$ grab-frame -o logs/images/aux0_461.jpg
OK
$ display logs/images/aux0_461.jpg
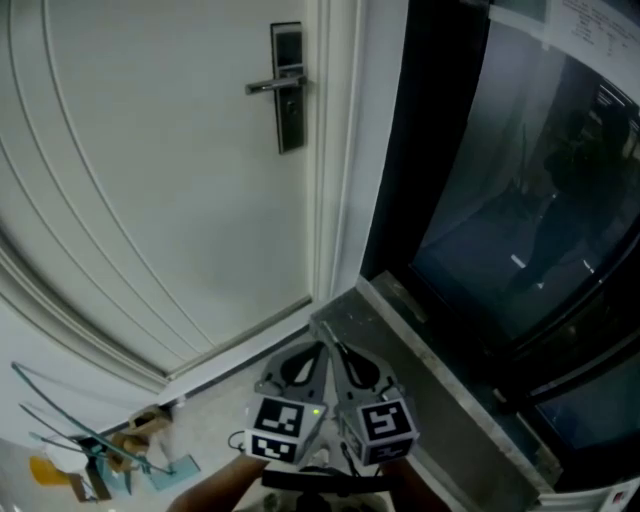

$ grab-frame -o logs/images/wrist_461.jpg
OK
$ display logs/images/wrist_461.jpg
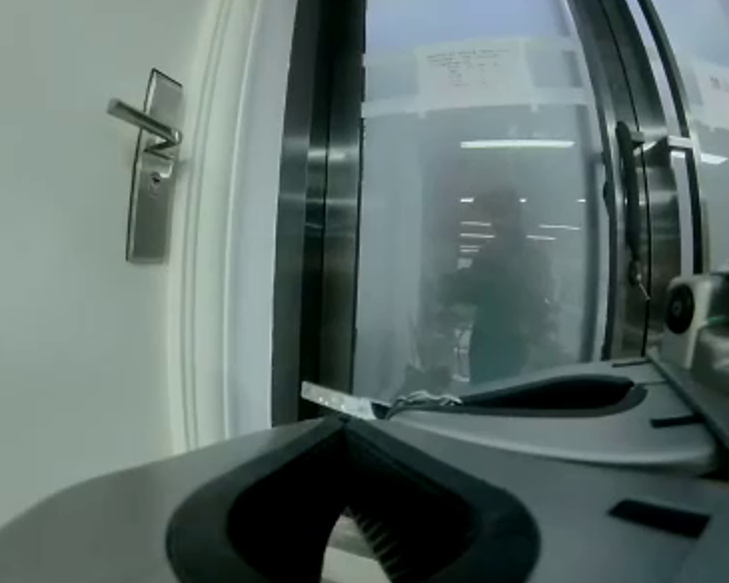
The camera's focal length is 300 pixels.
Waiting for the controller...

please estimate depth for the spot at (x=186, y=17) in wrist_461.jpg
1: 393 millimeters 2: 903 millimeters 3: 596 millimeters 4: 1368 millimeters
1: 393 millimeters
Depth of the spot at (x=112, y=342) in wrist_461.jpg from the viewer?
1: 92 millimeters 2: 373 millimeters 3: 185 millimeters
2: 373 millimeters
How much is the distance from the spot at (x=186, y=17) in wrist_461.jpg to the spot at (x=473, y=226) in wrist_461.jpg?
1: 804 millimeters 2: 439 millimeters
1: 804 millimeters
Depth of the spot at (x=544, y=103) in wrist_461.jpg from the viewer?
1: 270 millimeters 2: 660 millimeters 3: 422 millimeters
2: 660 millimeters
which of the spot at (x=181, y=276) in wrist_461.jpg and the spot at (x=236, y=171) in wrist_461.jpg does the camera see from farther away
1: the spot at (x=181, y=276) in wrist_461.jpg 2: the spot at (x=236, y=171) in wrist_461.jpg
2: the spot at (x=236, y=171) in wrist_461.jpg
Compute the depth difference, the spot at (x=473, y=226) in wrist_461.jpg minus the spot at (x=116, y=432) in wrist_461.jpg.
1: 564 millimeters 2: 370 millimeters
2: 370 millimeters
